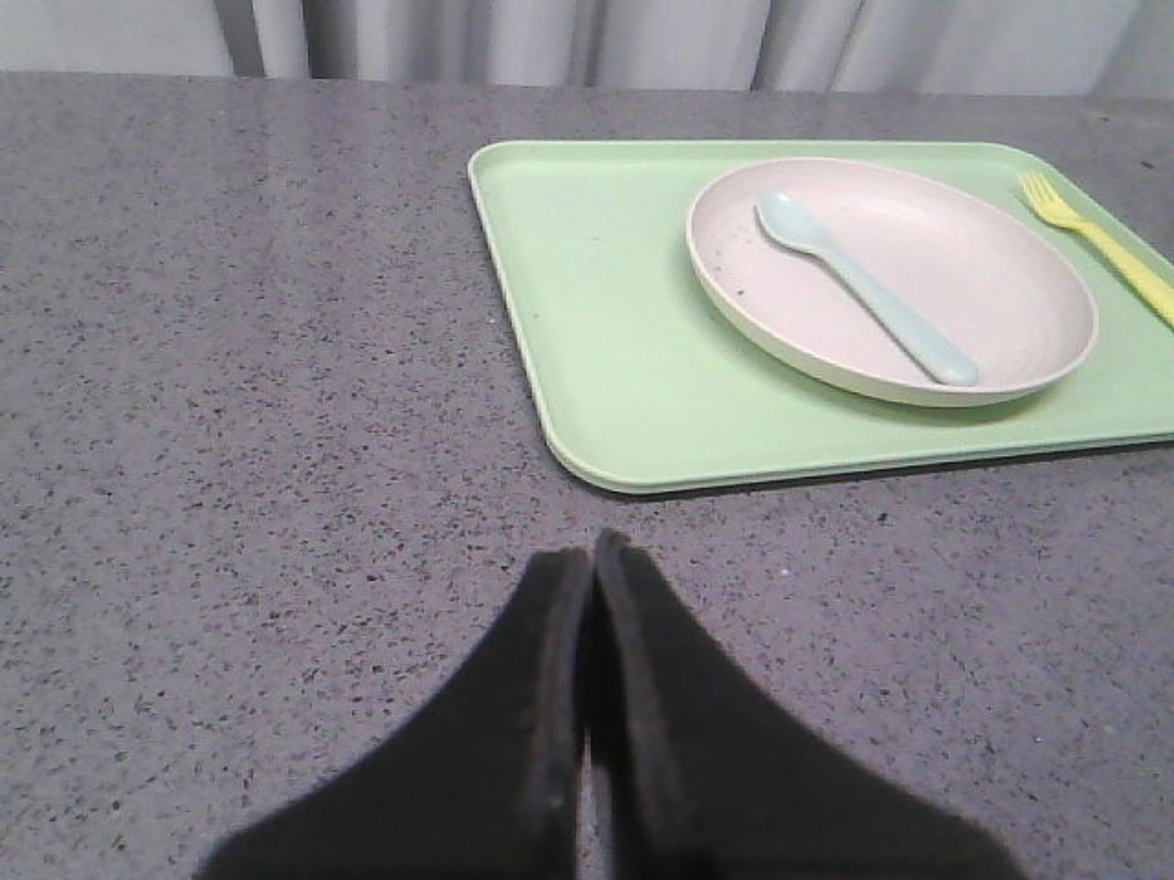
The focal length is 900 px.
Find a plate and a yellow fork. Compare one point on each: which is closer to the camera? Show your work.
Plate: at (980, 275), depth ≈ 47.7 cm
Yellow fork: at (1041, 193), depth ≈ 56.7 cm
Compare the depths: 47.7 < 56.7
Answer: plate
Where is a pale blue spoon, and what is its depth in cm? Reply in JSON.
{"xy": [784, 219], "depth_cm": 48.6}
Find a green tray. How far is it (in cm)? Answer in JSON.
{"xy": [657, 398], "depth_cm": 38.6}
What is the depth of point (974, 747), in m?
0.284
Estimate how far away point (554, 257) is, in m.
0.456
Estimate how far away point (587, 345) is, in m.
0.406
